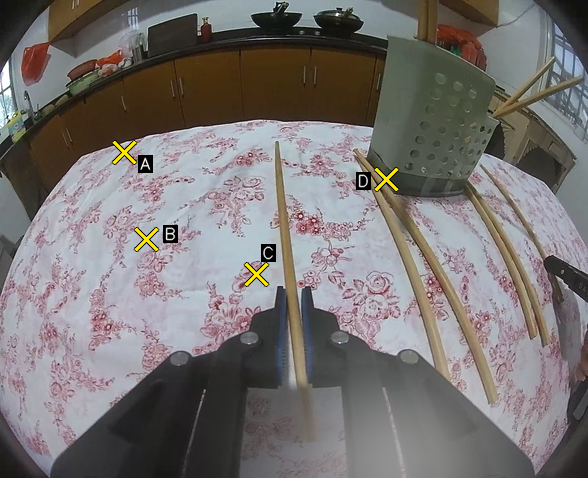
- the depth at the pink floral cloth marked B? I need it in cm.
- 15.2 cm
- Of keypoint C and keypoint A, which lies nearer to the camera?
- keypoint C
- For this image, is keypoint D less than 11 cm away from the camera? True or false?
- false
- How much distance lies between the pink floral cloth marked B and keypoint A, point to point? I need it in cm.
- 21.3 cm
